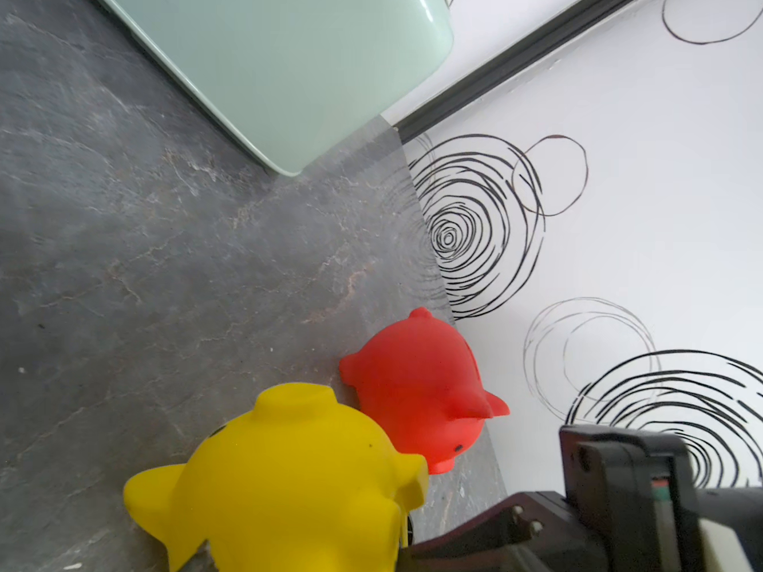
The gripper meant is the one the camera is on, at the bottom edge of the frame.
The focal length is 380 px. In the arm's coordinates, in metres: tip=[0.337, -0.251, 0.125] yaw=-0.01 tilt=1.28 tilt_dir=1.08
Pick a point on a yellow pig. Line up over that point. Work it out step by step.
Yellow pig: pixel (288, 517)
Spot straight below the gripper: (226, 566)
Gap right in the image ≈ 0.007 m
Gap up in the image ≈ 0.013 m
Image right, in the arm's axes = (cos(yaw), sin(yaw)) = (cos(-0.01), sin(-0.01)) = (1.000, -0.010)
Image up, in the arm's axes = (-sin(yaw), cos(yaw)) = (0.010, 1.000)
Move = gap right * image right + gap up * image up = 0.007 * (1.000, -0.010) + 0.013 * (0.010, 1.000) = (0.007, 0.013) m
New position = tip + move = (0.337, -0.251) + (0.007, 0.013) = (0.344, -0.238) m
Distance to move = sqrt(0.007^2 + 0.013^2) = 0.015 m
Lined up before the move (within 0.02 m)? 0.015 < 0.02, so yes
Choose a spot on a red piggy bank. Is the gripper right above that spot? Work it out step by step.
Red piggy bank: pixel (414, 386)
Spot straight below the gripper: (226, 566)
Gap right in the image ≈ 0.148 m
Gap up in the image ≈ 0.114 m
Image right, in the arm's axes = (cos(yaw), sin(yaw)) = (cos(-0.01), sin(-0.01)) = (1.000, -0.010)
Image up, in the arm's axes = (-sin(yaw), cos(yaw)) = (0.010, 1.000)
Move = gap right * image right + gap up * image up = 0.148 * (1.000, -0.010) + 0.114 * (0.010, 1.000) = (0.149, 0.113) m
New position = tip + move = (0.337, -0.251) + (0.149, 0.113) = (0.486, -0.138) m
Distance to move = sqrt(0.149^2 + 0.113^2) = 0.187 m
Lined up (within 0.02 m)? 0.187 >= 0.02, so no
